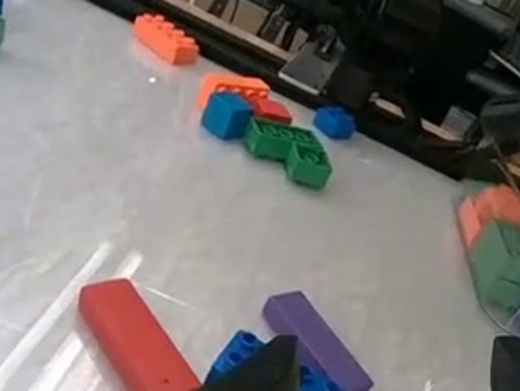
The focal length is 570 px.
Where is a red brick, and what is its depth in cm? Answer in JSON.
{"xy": [136, 346], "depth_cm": 26.1}
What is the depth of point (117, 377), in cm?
26.3
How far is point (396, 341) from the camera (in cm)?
37.5
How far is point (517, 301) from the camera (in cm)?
44.9
